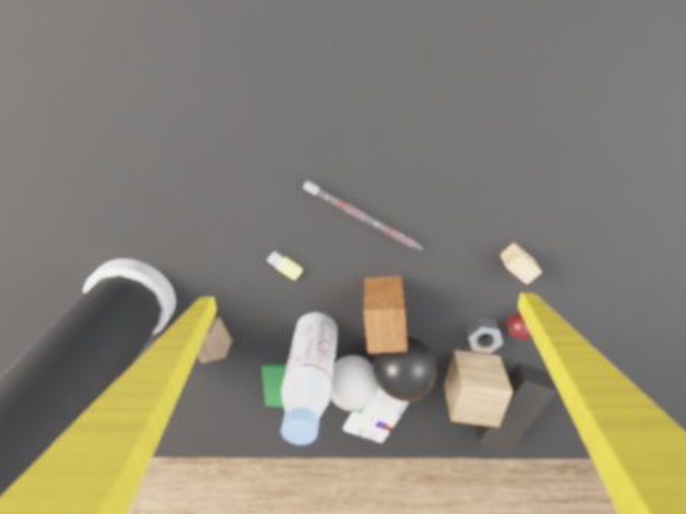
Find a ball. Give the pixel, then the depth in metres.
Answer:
[405, 372], 0.457 metres

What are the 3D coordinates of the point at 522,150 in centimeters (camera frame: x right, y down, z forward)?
(16.3, -9.7, 39.6)

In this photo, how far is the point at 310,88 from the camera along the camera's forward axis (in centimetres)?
38.0

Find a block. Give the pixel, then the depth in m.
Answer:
(384,314), 0.427 m

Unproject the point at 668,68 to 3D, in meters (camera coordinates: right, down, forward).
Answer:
(0.269, -0.156, 0.354)

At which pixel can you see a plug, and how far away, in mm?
(284, 264), 464 mm

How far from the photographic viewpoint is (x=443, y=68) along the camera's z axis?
1.198ft

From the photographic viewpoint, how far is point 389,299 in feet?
1.437

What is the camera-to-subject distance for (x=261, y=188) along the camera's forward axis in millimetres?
431

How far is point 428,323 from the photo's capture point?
0.500m

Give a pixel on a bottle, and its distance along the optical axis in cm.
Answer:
[308,376], 42.2 cm

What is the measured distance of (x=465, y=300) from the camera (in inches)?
18.98

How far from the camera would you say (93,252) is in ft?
1.573

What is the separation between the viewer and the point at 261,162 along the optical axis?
1.370 feet

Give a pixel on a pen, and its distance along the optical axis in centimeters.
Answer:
(361, 216), 43.0 centimeters

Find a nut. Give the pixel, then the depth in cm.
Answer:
(487, 340), 49.9 cm
